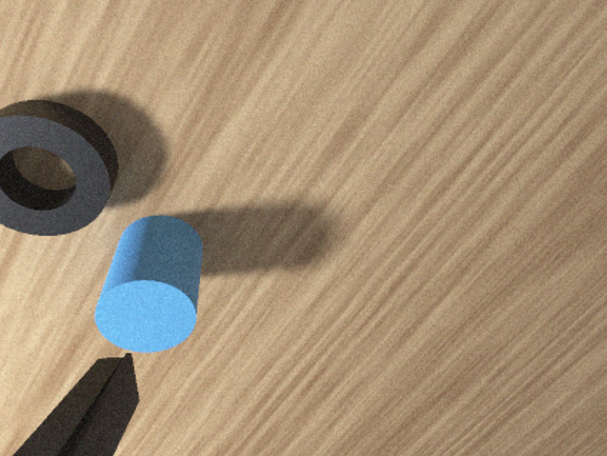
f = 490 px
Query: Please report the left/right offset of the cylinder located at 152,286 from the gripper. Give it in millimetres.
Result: Left 87 mm
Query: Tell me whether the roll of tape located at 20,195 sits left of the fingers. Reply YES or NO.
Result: YES
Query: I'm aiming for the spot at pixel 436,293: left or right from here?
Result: Right
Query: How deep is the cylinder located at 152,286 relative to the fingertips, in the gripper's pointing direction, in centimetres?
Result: ~11.2 cm
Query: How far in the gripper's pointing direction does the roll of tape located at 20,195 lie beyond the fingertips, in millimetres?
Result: ~137 mm
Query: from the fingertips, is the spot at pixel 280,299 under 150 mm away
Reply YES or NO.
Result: NO
